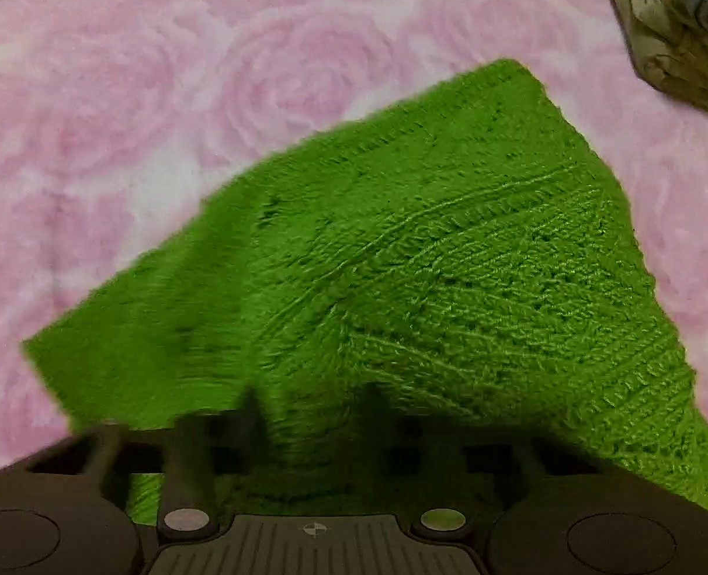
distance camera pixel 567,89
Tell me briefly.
It's roughly 10.1 inches from the lens.
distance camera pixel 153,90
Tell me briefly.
It's roughly 9.4 inches from the lens.
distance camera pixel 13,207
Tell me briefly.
It's roughly 8.5 inches from the lens.
